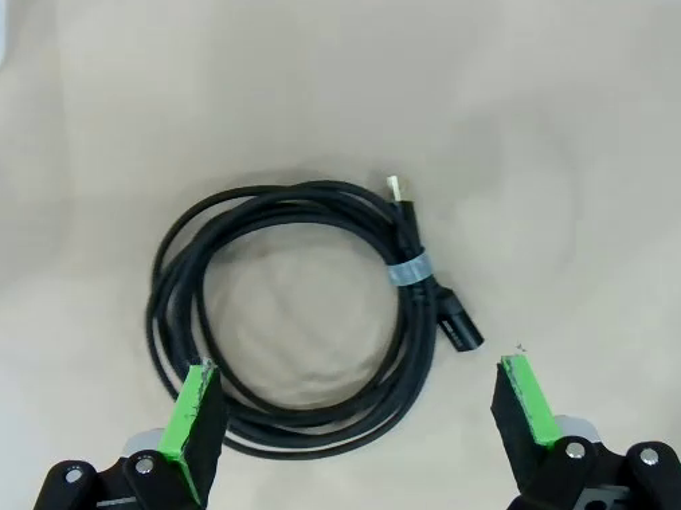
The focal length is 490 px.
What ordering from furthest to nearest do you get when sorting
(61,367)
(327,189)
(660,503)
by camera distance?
(61,367) > (327,189) > (660,503)

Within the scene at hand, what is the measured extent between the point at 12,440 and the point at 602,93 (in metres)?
0.40

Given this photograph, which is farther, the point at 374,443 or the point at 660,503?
the point at 374,443

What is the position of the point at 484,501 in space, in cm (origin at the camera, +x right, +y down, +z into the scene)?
(8.8, 15.4, 26.8)

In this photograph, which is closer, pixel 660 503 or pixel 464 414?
pixel 660 503

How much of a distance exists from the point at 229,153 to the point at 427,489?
21.7cm

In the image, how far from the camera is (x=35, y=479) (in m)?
0.25

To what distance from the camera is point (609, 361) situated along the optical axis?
256 millimetres

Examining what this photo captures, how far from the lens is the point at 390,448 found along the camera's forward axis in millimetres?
255

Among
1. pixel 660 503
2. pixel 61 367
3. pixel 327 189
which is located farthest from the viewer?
pixel 61 367

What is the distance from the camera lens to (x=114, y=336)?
232 mm

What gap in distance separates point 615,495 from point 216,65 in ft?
0.73

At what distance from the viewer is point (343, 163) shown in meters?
0.22

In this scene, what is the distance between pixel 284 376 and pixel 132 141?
0.455 feet

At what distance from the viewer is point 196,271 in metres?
0.22

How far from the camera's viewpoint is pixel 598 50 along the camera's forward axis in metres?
0.22

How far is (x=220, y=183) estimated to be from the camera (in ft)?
0.73

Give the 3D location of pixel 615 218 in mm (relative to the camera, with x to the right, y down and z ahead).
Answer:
(152, -20, 239)

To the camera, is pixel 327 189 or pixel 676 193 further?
pixel 676 193

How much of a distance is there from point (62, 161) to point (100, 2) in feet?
0.27

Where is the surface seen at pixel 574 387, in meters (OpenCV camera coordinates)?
(0.137, 0.079, 0.256)

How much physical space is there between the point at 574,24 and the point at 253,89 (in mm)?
170

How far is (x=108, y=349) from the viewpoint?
0.23m
